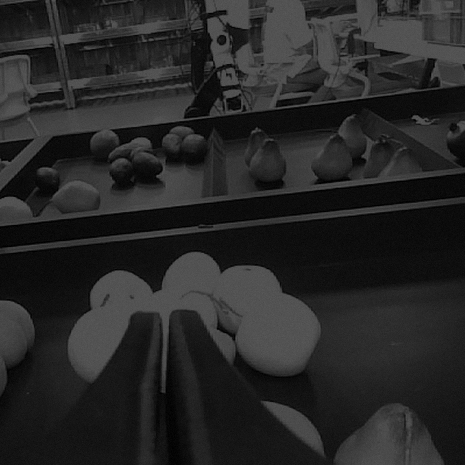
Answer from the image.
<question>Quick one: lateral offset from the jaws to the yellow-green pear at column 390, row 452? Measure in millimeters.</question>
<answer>154 mm right</answer>
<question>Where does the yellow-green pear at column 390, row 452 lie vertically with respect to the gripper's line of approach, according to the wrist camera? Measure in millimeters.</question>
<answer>217 mm down</answer>
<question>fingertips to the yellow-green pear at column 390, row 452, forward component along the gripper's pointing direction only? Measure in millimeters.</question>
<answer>roughly 197 mm</answer>
